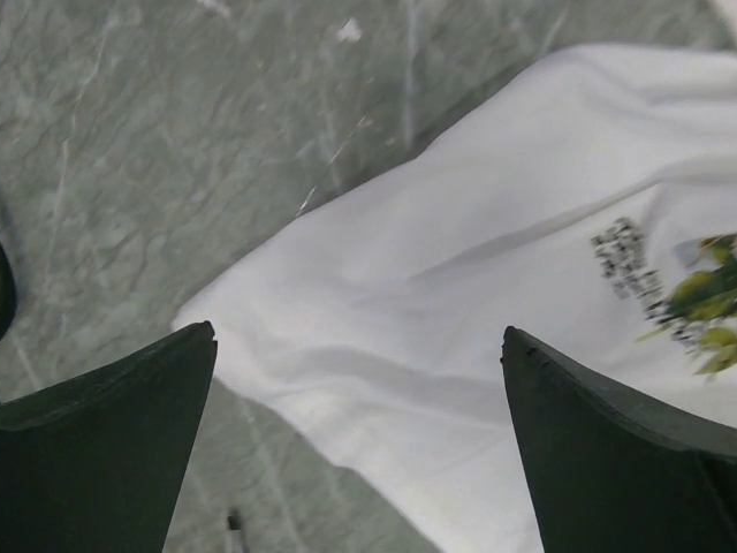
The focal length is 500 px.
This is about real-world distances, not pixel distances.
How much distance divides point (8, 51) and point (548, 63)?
0.30m

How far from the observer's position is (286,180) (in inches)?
11.37

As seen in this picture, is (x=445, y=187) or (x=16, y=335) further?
(x=16, y=335)

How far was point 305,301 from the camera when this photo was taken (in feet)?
0.98

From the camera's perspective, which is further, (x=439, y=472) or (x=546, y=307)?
(x=439, y=472)

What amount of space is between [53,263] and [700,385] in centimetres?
40.8

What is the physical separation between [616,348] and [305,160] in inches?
8.61

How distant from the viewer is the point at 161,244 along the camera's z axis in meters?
0.30

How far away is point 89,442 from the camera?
0.282 feet

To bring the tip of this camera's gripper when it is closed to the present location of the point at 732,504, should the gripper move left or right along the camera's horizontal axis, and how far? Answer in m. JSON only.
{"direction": "right", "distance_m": 0.043}

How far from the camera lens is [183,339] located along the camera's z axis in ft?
0.42

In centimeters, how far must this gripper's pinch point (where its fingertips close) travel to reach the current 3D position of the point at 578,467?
7.4

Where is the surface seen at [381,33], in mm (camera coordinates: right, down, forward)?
(7, -131, 269)

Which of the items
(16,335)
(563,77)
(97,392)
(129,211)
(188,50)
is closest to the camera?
(97,392)

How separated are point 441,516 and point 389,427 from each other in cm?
7.8

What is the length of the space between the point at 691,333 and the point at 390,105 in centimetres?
22.6

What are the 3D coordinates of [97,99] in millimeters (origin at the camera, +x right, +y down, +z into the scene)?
(-153, -100, 282)

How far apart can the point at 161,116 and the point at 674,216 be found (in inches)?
11.31

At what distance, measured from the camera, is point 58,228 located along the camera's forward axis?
0.986ft

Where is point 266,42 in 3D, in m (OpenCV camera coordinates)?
(-0.056, -0.128, 0.272)

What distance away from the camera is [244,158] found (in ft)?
0.94

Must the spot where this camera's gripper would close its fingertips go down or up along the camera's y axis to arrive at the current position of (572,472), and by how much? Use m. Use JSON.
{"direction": "down", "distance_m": 0.019}

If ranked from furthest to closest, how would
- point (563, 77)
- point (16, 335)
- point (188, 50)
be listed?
point (16, 335)
point (188, 50)
point (563, 77)

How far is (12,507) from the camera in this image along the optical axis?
0.223 feet

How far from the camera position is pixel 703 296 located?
0.957 ft

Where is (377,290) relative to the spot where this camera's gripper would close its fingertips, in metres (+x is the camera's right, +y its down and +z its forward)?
(0.009, -0.010, 0.148)

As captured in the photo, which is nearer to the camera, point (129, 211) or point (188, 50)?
point (188, 50)
